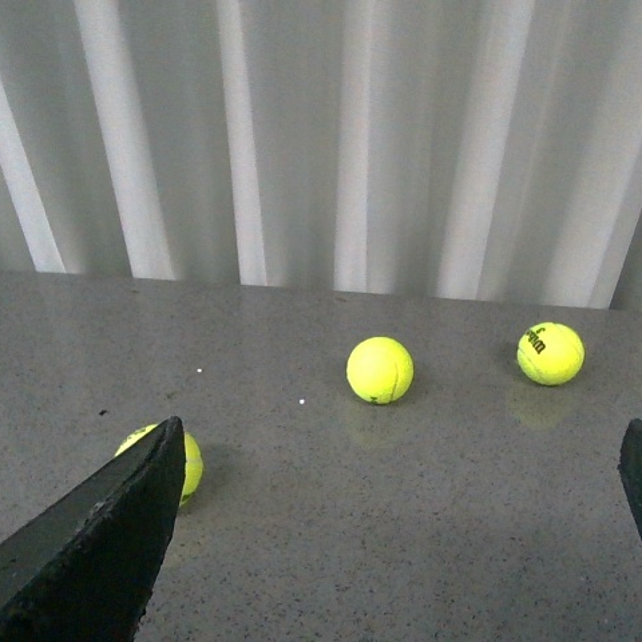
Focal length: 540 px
[INFO] range to the ball at (379, 361): 522 millimetres.
